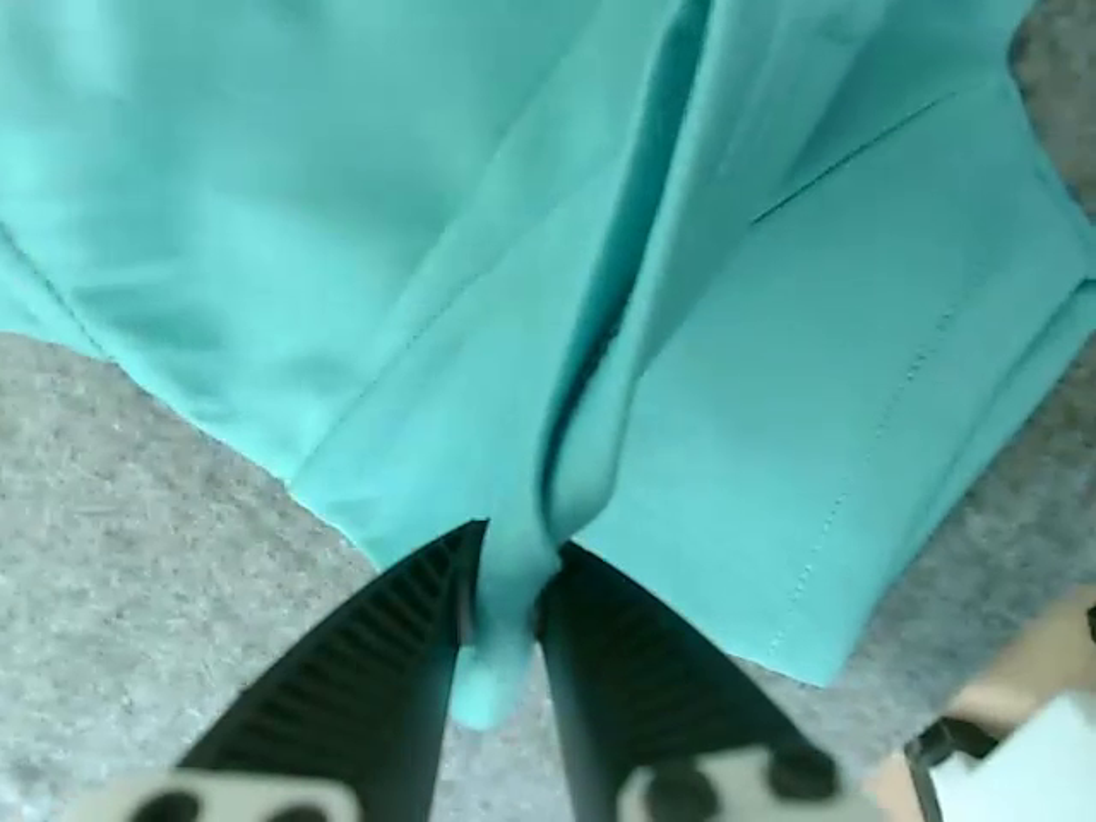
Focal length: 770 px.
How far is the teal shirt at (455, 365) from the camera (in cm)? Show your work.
Real size: about 20.1 cm
Endpoints: (119, 365), (1066, 365)
Size in pixels = 1066 - 119 = 947 px
Distance from the camera = focal length * real size / size in pixels = 770 * 20.1 / 947 = 16.3 cm
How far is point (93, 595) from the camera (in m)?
0.212
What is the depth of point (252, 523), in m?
0.198
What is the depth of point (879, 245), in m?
0.157
